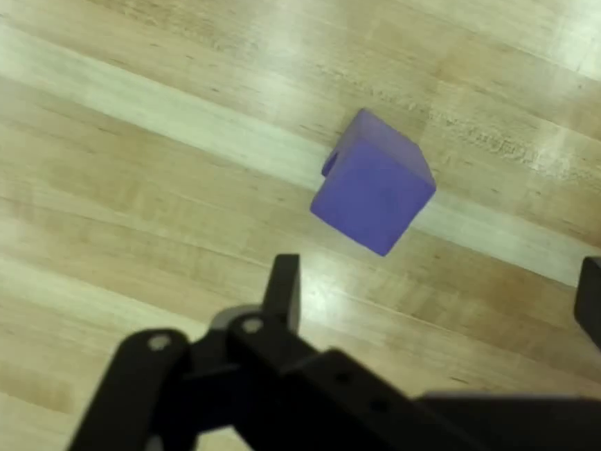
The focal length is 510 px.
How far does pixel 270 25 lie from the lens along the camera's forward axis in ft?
0.842

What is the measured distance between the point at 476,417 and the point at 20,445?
1.301 feet

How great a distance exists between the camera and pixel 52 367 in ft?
1.167

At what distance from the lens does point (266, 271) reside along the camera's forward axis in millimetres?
306

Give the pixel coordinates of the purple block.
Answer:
(374,192)

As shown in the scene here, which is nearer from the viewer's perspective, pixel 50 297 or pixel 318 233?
pixel 318 233

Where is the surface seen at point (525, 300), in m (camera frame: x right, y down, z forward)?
(0.131, 0.044, 0.287)

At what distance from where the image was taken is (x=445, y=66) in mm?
250

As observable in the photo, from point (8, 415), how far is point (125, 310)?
0.131 metres

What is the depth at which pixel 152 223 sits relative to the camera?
30.6 cm

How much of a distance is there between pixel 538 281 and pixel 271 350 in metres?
0.227

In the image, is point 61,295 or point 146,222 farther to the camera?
point 61,295

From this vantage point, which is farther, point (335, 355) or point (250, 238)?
point (250, 238)

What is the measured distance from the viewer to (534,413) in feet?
0.286

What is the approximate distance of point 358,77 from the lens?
0.259 meters

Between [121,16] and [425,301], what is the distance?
22.6 cm

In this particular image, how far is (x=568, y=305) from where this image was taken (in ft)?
0.932

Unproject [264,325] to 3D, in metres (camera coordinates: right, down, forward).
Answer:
(-0.008, 0.022, 0.114)
